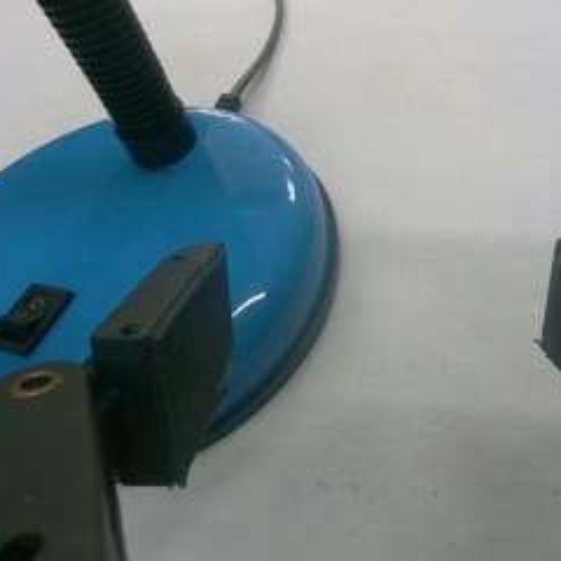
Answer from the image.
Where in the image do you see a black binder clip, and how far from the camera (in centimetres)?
Not in the image.
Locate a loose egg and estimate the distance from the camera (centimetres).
Loose egg not visible.
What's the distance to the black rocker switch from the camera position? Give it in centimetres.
14
